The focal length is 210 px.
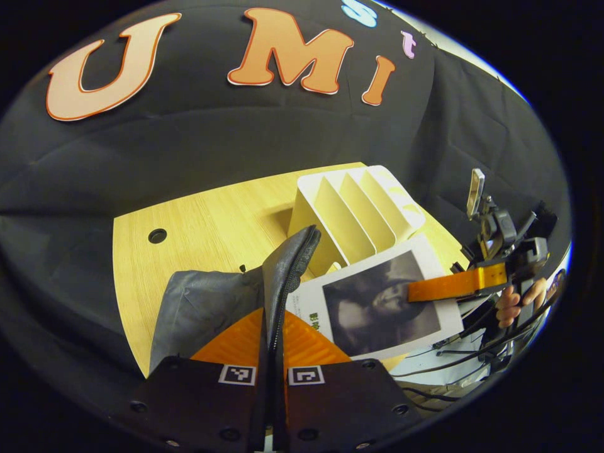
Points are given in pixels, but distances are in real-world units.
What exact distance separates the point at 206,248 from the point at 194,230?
81 millimetres

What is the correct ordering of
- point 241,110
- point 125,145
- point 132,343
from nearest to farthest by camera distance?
point 132,343 → point 125,145 → point 241,110

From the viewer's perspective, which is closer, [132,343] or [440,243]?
[132,343]

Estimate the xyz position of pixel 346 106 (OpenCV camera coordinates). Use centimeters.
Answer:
(18.8, -50.5, 61.8)

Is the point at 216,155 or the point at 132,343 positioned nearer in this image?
the point at 132,343

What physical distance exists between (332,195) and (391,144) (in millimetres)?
862

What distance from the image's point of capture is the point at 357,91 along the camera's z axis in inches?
22.43

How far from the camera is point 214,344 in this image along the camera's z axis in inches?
3.17

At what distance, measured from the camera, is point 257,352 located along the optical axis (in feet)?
0.259

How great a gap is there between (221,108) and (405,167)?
120.4 centimetres

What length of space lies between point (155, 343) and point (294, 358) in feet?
1.127

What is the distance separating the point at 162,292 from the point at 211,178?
42.3 centimetres

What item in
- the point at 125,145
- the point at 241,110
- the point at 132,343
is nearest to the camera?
the point at 132,343

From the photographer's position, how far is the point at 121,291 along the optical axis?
1.017 feet

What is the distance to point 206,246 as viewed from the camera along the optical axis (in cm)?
47.2

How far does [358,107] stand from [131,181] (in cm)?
84.9

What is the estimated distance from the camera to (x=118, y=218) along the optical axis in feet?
1.486

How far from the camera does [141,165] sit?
38.6 cm

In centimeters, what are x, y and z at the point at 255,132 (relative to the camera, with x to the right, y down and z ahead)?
(-13.0, -32.4, 53.3)

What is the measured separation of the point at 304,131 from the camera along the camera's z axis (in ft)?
2.067

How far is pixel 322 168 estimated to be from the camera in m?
0.862

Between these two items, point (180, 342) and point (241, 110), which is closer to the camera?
point (180, 342)

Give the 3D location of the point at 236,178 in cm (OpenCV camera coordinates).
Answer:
(-22.1, -19.2, 65.3)
